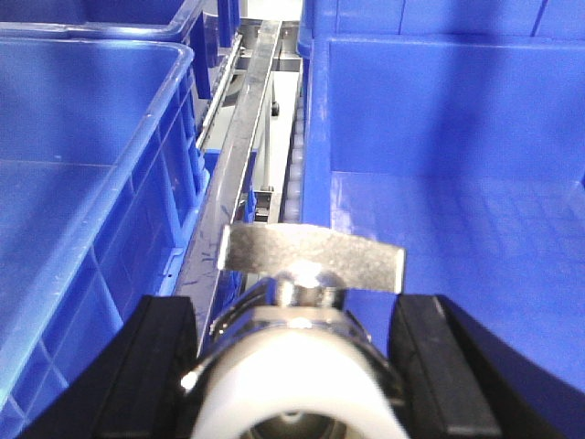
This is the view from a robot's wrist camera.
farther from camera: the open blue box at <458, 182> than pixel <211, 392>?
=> Yep
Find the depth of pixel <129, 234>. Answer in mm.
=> It's roughly 349 millimetres from the lens.
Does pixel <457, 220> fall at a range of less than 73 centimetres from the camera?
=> Yep
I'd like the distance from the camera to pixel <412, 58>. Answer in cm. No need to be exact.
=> I'd say 46 centimetres.
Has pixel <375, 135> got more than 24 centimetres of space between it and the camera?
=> Yep
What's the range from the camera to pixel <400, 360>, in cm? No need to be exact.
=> I'd estimate 10 centimetres.
